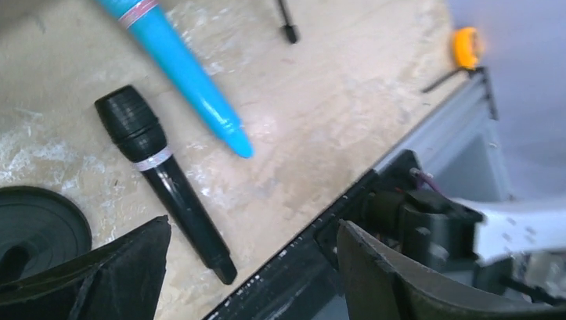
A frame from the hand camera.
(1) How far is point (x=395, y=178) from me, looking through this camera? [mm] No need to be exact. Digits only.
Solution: 492
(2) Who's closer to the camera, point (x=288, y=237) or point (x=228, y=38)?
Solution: point (x=228, y=38)
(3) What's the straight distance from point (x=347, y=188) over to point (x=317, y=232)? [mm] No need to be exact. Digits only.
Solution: 75
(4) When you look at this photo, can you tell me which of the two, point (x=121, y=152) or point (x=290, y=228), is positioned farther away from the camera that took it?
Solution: point (x=290, y=228)
